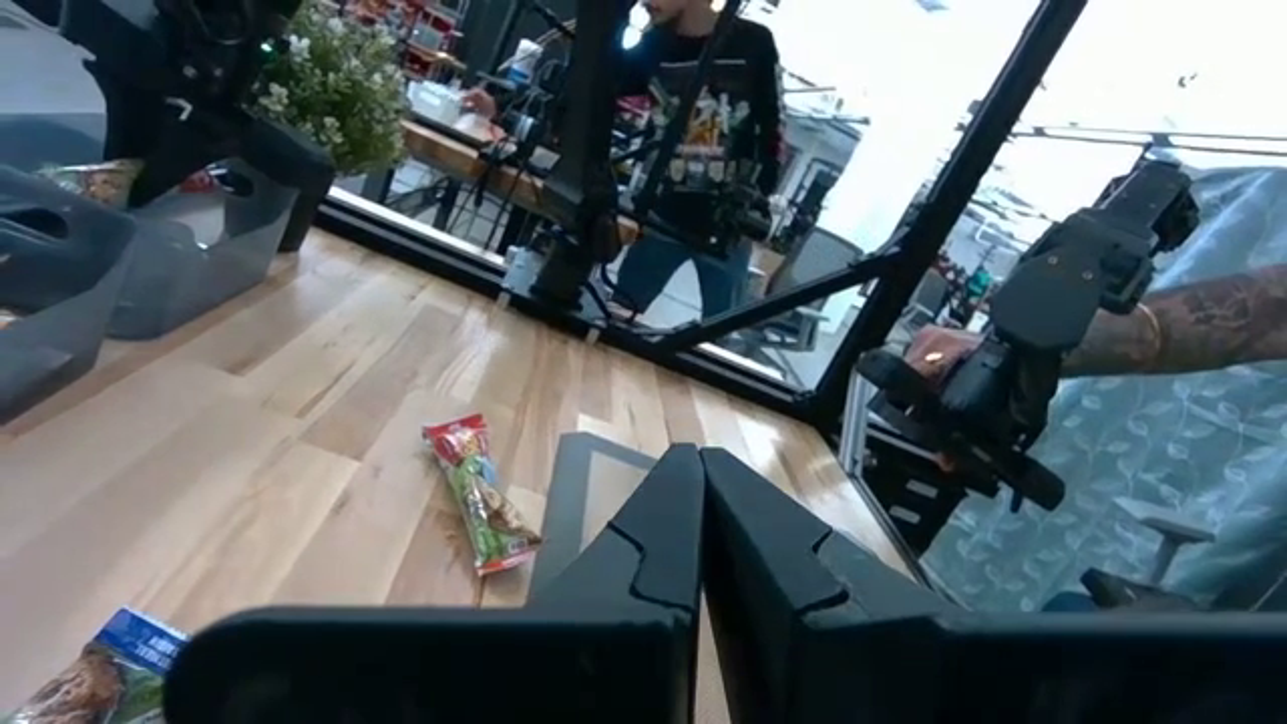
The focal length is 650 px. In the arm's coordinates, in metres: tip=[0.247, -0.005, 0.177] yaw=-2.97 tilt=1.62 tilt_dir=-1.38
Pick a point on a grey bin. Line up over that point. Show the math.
Grey bin: pixel (65, 234)
Where the gripper would land: below the image
Gap right in the image ≈ -0.295 m
Gap up in the image ≈ 0.238 m
Image right, in the arm's axes = (cos(yaw), sin(yaw)) = (cos(-2.97), sin(-2.97)) = (-0.985, -0.171)
Image up, in the arm's axes = (-sin(yaw), cos(yaw)) = (0.171, -0.985)
Move = gap right * image right + gap up * image up = -0.295 * (-0.985, -0.171) + 0.238 * (0.171, -0.985) = (0.331, -0.184) m
New position = tip + move = (0.247, -0.005) + (0.331, -0.184) = (0.578, -0.189) m
Distance to move = sqrt(0.331^2 + (-0.184)^2) = 0.379 m
Lined up before moving (within 0.02 m)? 0.379 >= 0.02, so no
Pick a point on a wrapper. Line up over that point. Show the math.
Wrapper: pixel (507, 541)
Where the gripper would land: below the image
Gap right in the image ≈ -0.023 m
Gap up in the image ≈ 0.211 m
Image right, in the arm's axes = (cos(yaw), sin(yaw)) = (cos(-2.97), sin(-2.97)) = (-0.985, -0.171)
Image up, in the arm's axes = (-sin(yaw), cos(yaw)) = (0.171, -0.985)
Move = gap right * image right + gap up * image up = -0.023 * (-0.985, -0.171) + 0.211 * (0.171, -0.985) = (0.059, -0.204) m
New position = tip + move = (0.247, -0.005) + (0.059, -0.204) = (0.306, -0.209) m
Distance to move = sqrt(0.059^2 + (-0.204)^2) = 0.212 m
Lined up before moving (within 0.02 m)? 0.212 >= 0.02, so no
